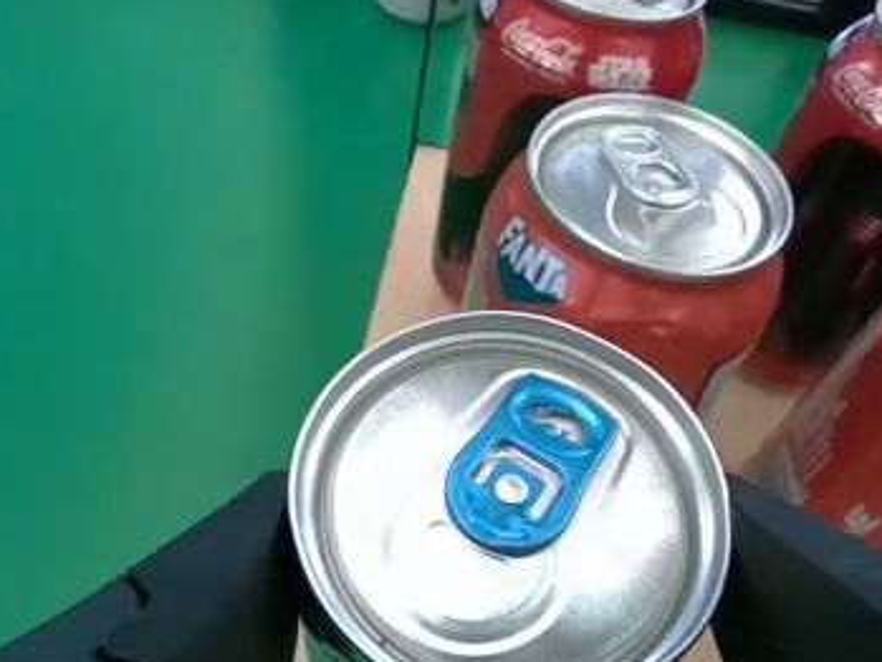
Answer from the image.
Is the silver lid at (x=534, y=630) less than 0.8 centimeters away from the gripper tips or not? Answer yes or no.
no
